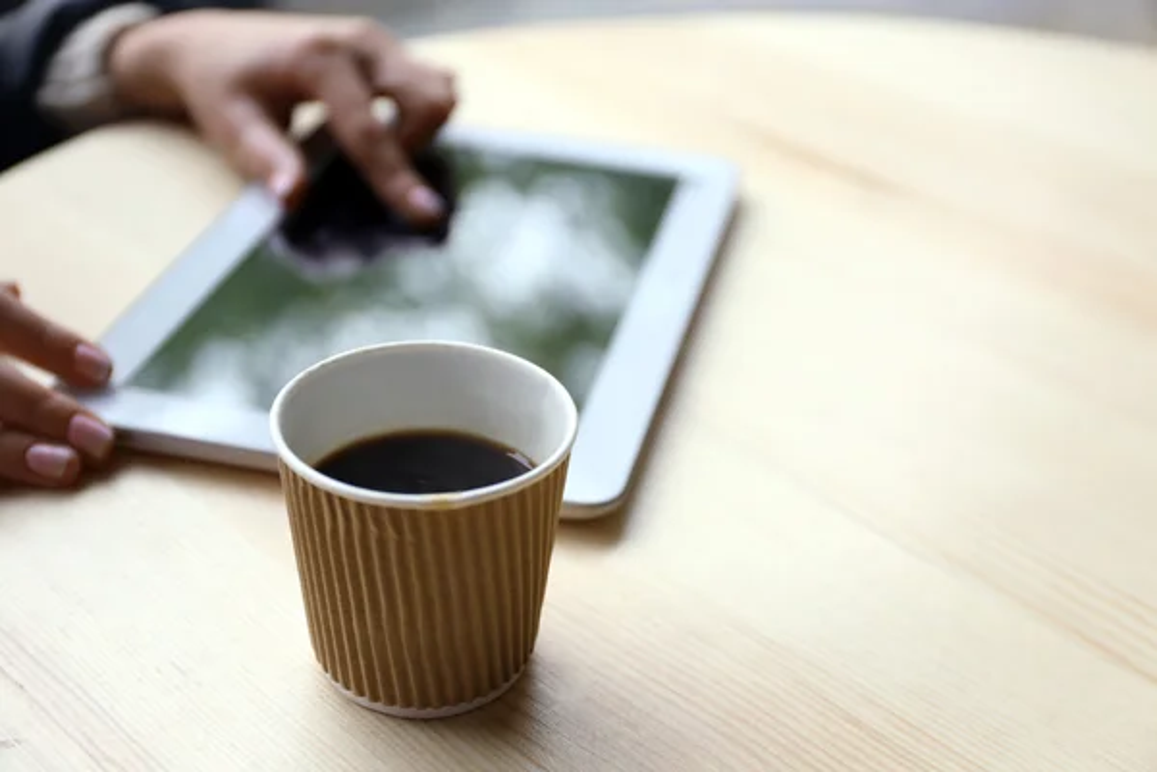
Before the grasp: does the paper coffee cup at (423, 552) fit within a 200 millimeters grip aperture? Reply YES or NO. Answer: YES
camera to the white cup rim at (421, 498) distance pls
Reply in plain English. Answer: The white cup rim at (421, 498) appears at a camera distance of 498 millimeters.
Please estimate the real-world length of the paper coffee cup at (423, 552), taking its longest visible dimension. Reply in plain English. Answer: Along its longest axis, the paper coffee cup at (423, 552) measures 101 millimeters.
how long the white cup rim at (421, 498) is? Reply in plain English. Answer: End to end, the white cup rim at (421, 498) spans about 78 millimeters.
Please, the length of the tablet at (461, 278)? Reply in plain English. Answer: In real life, the tablet at (461, 278) is about 223 millimeters long.
